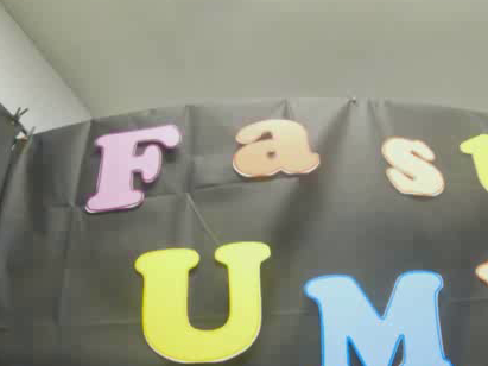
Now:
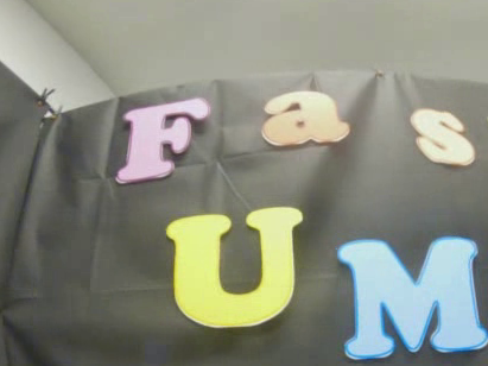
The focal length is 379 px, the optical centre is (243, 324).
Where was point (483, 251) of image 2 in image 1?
[449, 284]
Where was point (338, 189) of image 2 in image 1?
[307, 222]
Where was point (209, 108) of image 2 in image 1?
[181, 136]
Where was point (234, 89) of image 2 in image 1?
[207, 116]
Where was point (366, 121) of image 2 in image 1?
[337, 151]
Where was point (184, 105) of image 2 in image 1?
[156, 131]
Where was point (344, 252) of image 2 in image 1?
[311, 287]
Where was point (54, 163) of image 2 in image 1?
[24, 188]
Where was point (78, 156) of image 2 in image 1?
[49, 181]
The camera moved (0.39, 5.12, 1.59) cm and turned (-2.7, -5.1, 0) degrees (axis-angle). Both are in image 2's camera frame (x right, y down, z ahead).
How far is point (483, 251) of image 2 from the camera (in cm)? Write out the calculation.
In image 1: (449, 284)
Lens distortion: too large to triangulate
Estimated depth: about 83.4 cm
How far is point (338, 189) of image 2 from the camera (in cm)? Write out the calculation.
In image 1: (307, 222)
Lens distortion: too large to triangulate
Estimated depth: about 91.4 cm
